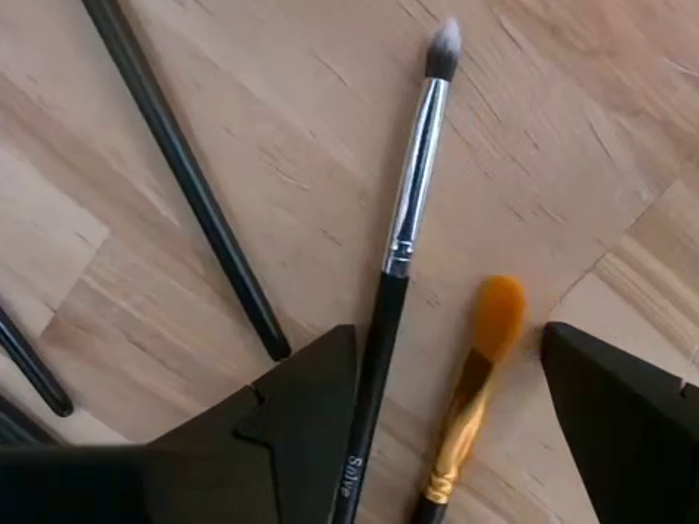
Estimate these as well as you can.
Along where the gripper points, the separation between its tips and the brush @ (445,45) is 0.9 cm.
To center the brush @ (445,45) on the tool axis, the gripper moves 0.4 cm to the left and 6.2 cm up.
